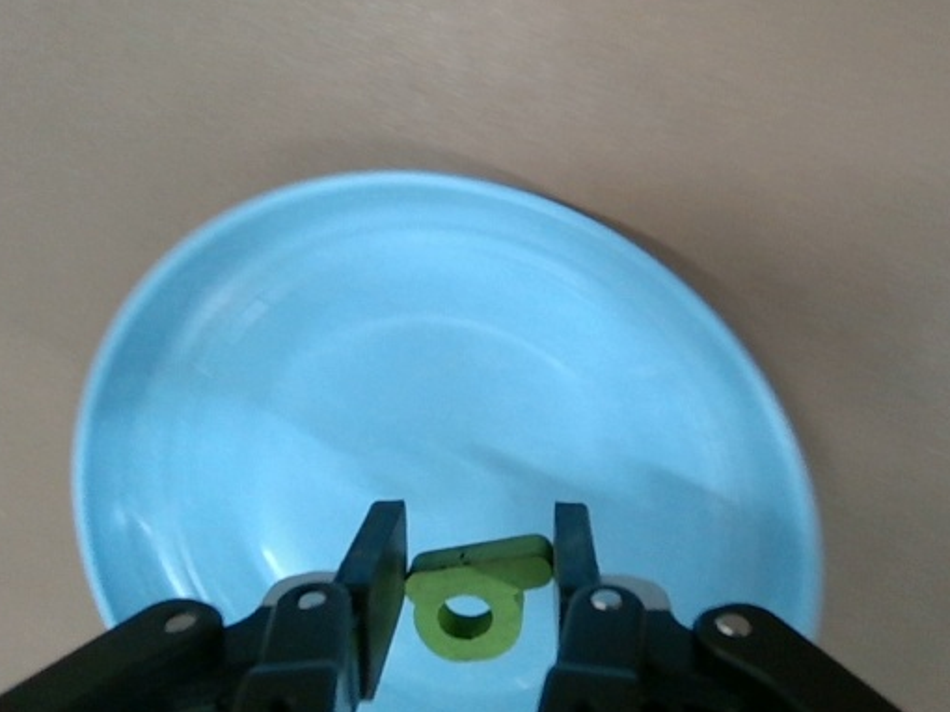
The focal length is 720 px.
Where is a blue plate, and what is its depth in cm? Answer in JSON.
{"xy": [451, 345], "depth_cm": 19.3}
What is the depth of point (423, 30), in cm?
18.3
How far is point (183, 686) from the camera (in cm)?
10.3
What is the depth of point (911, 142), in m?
0.17
